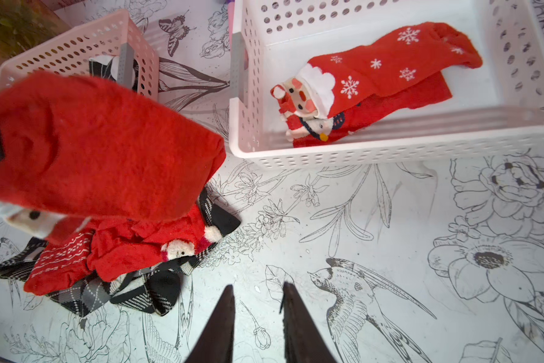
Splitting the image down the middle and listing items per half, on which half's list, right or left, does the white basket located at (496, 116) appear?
right
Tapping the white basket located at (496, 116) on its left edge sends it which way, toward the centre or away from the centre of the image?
away from the centre
